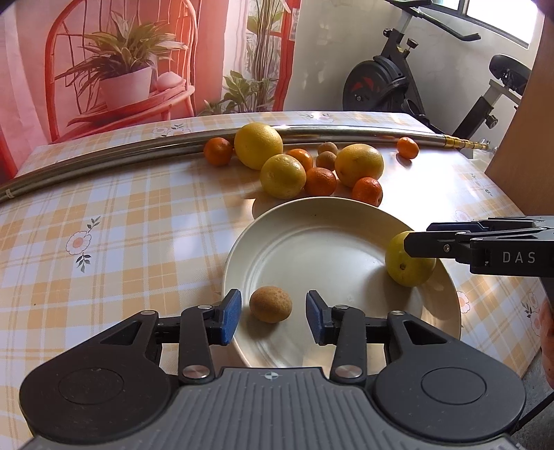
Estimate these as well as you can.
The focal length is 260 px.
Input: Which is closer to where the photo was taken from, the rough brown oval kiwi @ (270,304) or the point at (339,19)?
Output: the rough brown oval kiwi @ (270,304)
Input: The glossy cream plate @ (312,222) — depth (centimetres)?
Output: ~24.3 cm
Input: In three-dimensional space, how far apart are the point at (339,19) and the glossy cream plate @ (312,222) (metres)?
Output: ~1.494 m
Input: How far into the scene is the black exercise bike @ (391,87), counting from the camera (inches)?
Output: ~38.2 in
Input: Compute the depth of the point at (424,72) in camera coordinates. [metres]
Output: ~1.019 m
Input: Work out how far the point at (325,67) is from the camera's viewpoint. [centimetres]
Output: ~128.8 cm
